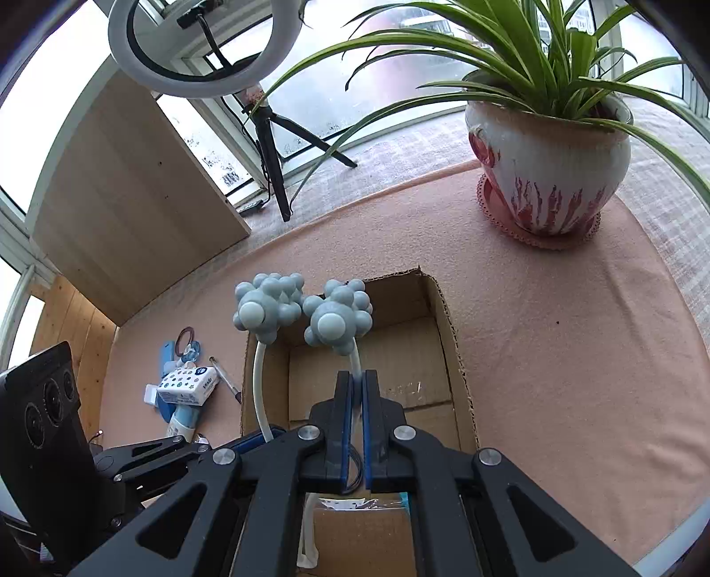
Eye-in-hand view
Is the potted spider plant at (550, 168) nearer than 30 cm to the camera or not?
yes
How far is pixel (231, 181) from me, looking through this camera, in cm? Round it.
approximately 50 cm
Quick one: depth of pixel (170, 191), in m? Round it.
approximately 0.35 m
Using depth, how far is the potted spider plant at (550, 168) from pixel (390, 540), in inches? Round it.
approximately 12 in
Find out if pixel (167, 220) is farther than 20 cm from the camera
yes
